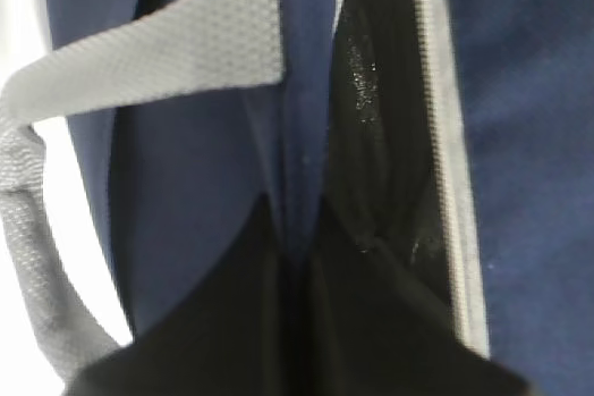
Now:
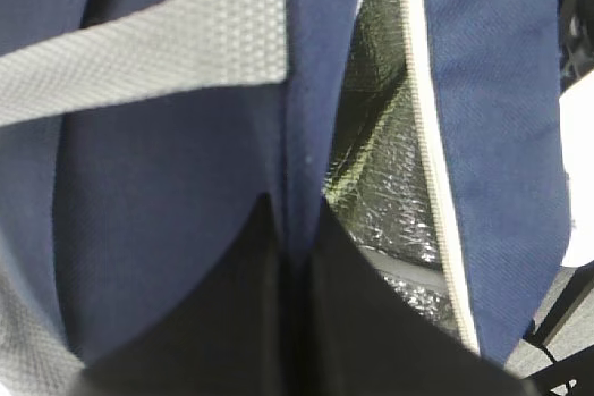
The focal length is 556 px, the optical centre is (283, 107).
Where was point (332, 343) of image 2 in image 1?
on the gripper
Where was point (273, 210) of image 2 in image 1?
on the gripper
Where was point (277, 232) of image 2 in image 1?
on the gripper
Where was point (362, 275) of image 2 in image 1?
on the gripper
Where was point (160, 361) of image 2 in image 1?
on the gripper
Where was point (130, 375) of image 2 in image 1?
on the gripper
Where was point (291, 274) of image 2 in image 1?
on the gripper
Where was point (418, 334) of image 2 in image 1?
on the gripper
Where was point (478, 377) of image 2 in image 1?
on the gripper
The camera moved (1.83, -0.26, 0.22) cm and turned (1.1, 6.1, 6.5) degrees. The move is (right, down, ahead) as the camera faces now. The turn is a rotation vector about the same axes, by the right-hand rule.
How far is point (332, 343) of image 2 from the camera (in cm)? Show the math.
Match in image 1: it moves with the camera, so can't triangulate
Depth: about 6.6 cm
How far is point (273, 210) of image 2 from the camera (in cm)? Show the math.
Match in image 1: it moves with the camera, so can't triangulate
Depth: about 10.4 cm
